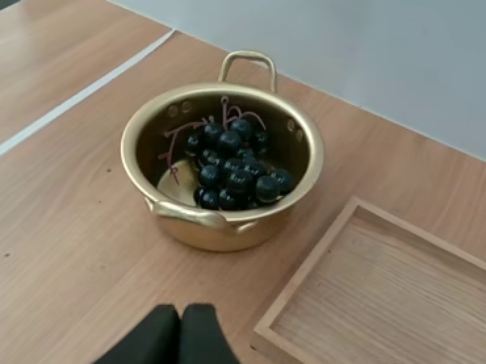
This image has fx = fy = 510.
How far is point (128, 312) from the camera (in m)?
0.388
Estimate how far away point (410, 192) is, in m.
0.488
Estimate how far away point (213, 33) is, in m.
0.635
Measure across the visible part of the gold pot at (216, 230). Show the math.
Physical span ≈ 15.9 cm
Edge pixels: (182, 87), (273, 235)
Span in the image = √((273 − 182)² + (235 − 87)²) = 174 px
